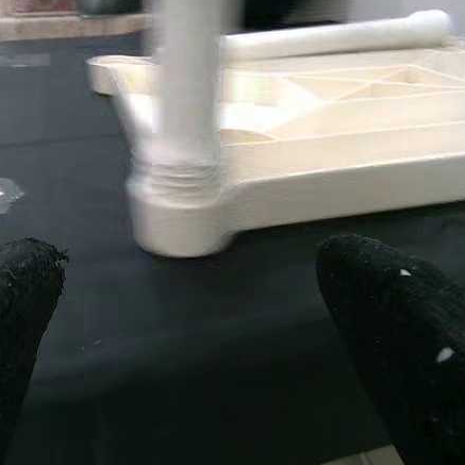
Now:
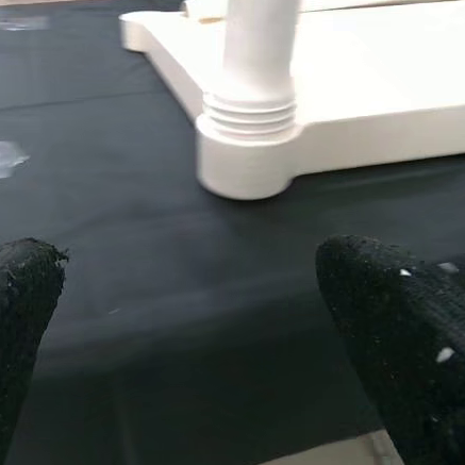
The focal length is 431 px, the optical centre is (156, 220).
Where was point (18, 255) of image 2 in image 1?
on the gripper
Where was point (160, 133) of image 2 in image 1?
hidden
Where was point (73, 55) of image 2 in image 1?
[74, 93]
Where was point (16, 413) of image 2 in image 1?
on the gripper
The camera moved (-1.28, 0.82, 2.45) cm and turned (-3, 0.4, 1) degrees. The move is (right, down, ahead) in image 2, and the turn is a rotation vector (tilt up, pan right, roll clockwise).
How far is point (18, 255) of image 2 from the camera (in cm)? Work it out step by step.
Match in image 1: it moves with the camera, so can't triangulate
Depth: about 8.3 cm
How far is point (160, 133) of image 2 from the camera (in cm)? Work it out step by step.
Match in image 1: hidden, so can't triangulate
Depth: about 32.5 cm
